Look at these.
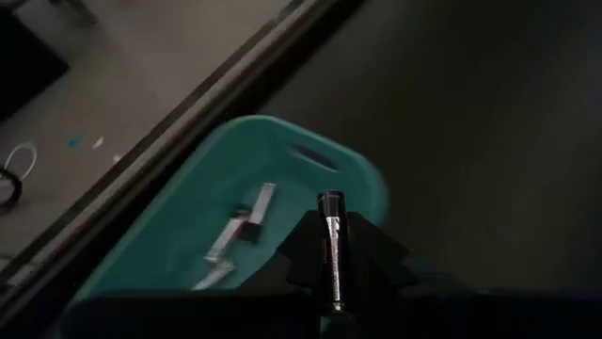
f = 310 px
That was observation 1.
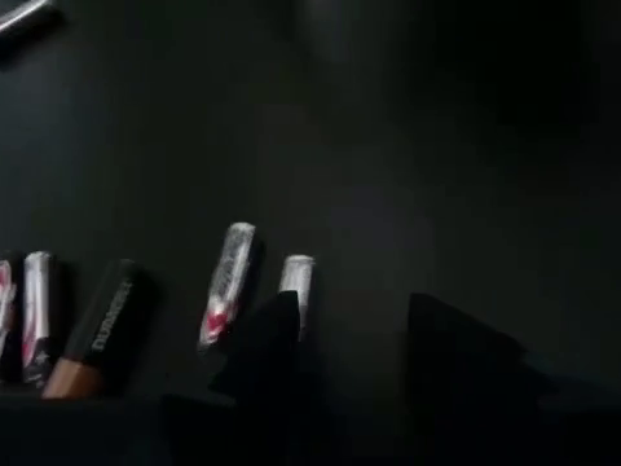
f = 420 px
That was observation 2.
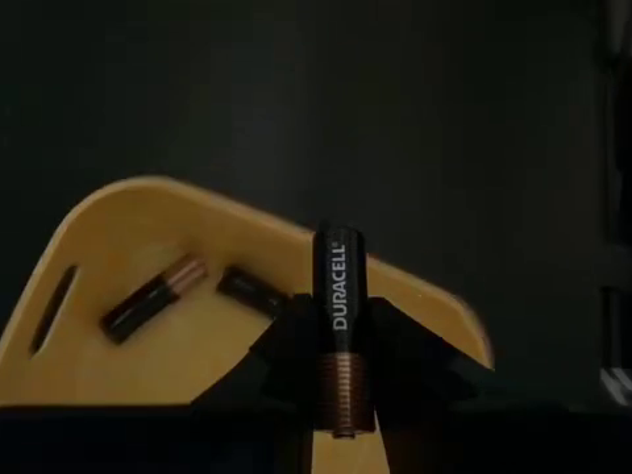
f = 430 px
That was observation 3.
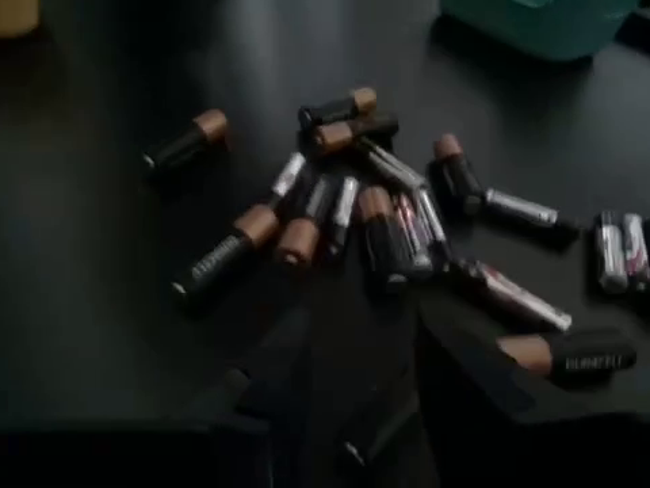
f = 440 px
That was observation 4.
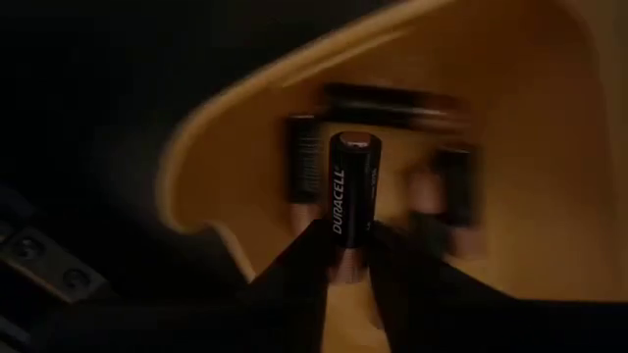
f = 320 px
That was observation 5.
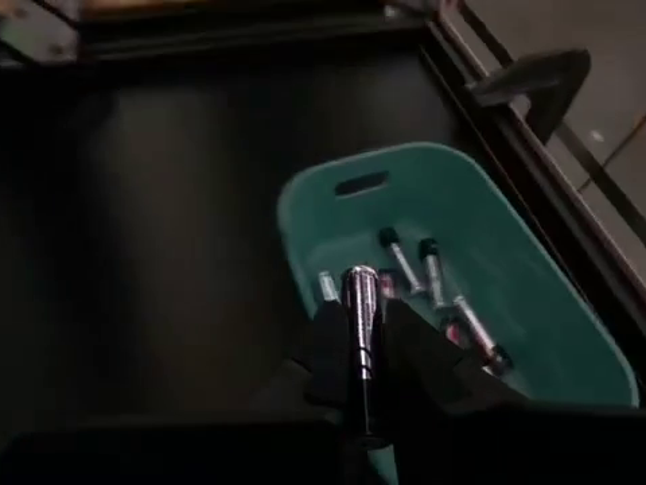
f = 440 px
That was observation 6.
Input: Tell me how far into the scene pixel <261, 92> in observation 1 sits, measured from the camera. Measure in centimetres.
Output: Maybe 26.6 centimetres.
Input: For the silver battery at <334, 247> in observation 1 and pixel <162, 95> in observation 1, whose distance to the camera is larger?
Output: Looks like pixel <162, 95> in observation 1.
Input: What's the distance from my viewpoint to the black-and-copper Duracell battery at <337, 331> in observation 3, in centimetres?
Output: Its depth is about 9.1 centimetres.
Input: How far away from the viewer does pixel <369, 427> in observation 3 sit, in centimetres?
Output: It's roughly 8.6 centimetres from the lens.
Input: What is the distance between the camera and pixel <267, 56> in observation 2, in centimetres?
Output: Its depth is about 17.9 centimetres.
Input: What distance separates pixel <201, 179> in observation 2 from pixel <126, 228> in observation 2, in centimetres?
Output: Somewhere around 3.2 centimetres.
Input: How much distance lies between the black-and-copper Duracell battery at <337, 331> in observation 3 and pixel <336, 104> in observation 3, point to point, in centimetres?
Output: Roughly 16.2 centimetres in a straight line.
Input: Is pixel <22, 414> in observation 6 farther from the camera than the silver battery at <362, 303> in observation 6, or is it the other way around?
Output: Pixel <22, 414> in observation 6 is the more distant one.
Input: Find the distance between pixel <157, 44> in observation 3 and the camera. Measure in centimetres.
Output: Approximately 20.6 centimetres.
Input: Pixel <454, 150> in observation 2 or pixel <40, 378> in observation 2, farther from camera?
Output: Pixel <454, 150> in observation 2 is more distant.
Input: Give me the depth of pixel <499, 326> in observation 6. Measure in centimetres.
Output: The camera is 23.0 centimetres from pixel <499, 326> in observation 6.
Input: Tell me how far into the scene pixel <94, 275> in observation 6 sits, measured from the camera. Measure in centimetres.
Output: Depth: 25.5 centimetres.
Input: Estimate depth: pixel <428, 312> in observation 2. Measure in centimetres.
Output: About 9.1 centimetres.
